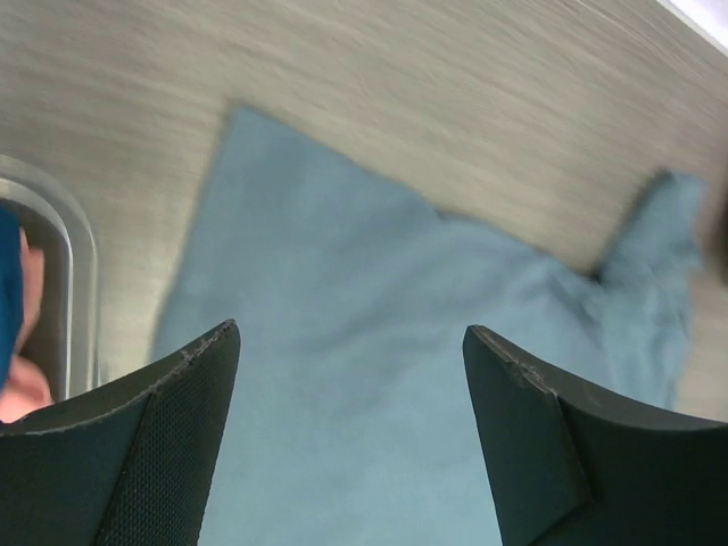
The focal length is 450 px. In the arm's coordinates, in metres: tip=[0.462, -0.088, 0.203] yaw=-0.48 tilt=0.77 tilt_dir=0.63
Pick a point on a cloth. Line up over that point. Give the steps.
Cloth: at (353, 287)
Going straight down, the gripper lands at: (251, 251)
Error right in the picture ≈ 0.078 m
Error up in the picture ≈ -0.034 m
Picture right, in the arm's axes = (cos(yaw), sin(yaw)) = (cos(-0.48), sin(-0.48)) = (0.887, -0.462)
Picture up, in the arm's axes = (-sin(yaw), cos(yaw)) = (0.462, 0.887)
Move = error right * picture right + error up * picture up = 0.078 * (0.887, -0.462) + (-0.034) * (0.462, 0.887) = (0.053, -0.066) m
Goal = tip + move = (0.462, -0.088) + (0.053, -0.066) = (0.515, -0.154) m
Length of the move = sqrt(0.053^2 + (-0.066)^2) = 0.085 m
Already lined up (within 0.02 m)? 0.085 >= 0.02, so no
